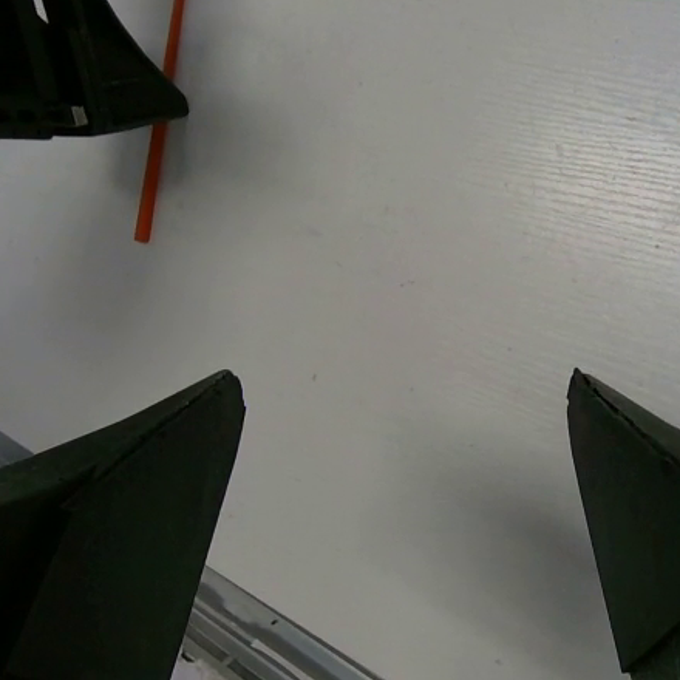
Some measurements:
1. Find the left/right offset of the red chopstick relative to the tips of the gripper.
6.6 in to the left
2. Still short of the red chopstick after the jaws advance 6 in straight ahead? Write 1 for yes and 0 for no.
1
